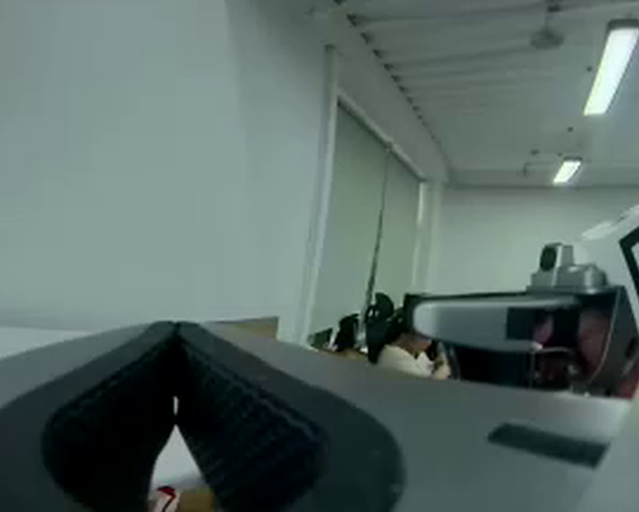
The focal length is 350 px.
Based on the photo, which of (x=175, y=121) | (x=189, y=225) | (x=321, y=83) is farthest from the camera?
(x=321, y=83)

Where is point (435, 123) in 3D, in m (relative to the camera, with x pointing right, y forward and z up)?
(1.295, 3.822, 1.329)

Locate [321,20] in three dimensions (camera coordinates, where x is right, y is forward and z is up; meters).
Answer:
(0.099, 1.765, 1.284)

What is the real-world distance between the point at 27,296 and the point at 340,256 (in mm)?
2363

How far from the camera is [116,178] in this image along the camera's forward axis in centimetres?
93.1

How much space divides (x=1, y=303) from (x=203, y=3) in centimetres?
129.8

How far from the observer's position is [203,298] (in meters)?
1.361

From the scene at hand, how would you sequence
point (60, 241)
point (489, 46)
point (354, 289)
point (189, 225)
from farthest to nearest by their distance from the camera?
point (354, 289) > point (489, 46) > point (189, 225) > point (60, 241)

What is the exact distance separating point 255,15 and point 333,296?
2073mm

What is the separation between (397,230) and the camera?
4239 millimetres

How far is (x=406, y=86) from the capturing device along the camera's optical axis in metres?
3.046

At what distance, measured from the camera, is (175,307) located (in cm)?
124.0

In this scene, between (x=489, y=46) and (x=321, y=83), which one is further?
(x=489, y=46)

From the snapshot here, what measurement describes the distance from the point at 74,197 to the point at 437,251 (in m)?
5.120

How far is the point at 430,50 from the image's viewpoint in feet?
8.033

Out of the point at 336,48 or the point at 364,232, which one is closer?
the point at 336,48

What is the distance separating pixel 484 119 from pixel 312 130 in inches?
95.84

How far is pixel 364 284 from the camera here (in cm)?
347.1

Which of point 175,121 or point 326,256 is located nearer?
point 175,121

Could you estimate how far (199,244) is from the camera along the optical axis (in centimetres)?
129.5

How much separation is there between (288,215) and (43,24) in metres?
1.396

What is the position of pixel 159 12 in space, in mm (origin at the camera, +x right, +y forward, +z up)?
(-502, 942, 830)

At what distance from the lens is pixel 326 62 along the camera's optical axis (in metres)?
2.073
